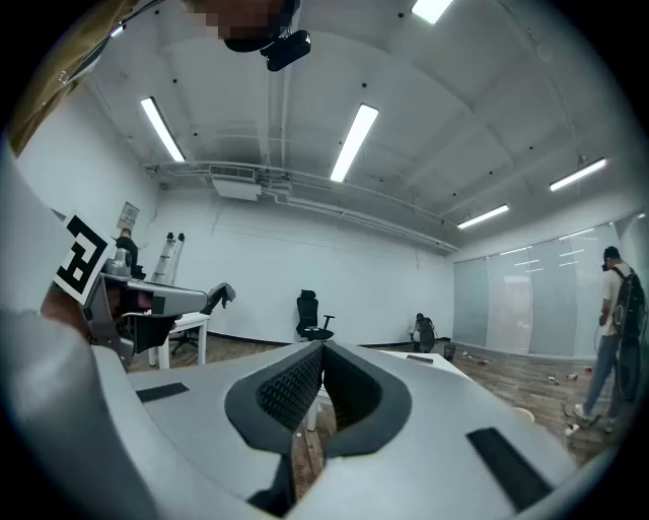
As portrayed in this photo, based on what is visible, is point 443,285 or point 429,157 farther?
point 443,285

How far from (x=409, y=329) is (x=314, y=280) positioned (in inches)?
105.53

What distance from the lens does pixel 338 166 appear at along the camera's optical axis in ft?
5.93

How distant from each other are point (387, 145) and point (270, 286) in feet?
11.04

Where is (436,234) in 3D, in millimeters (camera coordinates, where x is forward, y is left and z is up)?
(3789, -3182, 865)

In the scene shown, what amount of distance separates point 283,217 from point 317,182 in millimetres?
1002

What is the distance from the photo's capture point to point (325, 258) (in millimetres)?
3135

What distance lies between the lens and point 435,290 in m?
3.74

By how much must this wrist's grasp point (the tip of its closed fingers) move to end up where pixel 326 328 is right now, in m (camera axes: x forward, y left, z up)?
(2.626, -0.014, -1.148)

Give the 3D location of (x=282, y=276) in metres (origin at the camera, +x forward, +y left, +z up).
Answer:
(2.872, 0.830, -0.241)

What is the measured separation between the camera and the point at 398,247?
3.65m

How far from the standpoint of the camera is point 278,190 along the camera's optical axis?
8.316ft

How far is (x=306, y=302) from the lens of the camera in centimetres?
278.2

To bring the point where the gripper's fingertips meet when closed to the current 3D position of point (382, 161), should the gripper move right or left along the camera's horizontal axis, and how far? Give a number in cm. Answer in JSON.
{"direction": "right", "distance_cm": 112.3}

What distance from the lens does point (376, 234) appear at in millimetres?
3553

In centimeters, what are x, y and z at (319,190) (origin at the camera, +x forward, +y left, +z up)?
(307.8, 12.1, 157.6)

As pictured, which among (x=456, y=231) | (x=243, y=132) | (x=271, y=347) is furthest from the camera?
(x=456, y=231)

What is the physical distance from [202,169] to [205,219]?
41.07 inches

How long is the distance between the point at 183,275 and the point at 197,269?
350 mm

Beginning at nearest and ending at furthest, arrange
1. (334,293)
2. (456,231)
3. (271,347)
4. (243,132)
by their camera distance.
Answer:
(243,132), (271,347), (334,293), (456,231)

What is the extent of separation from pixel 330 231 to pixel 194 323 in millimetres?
2829

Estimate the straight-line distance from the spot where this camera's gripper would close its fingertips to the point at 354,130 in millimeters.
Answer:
1879

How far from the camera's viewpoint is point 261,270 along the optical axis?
2788mm

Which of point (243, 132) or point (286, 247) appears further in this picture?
point (286, 247)

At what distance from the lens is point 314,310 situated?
9.335 feet

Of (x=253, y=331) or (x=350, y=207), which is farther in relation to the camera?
(x=350, y=207)

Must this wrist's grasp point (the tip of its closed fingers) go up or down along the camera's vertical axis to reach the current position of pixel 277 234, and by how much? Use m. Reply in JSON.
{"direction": "up", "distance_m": 0.658}
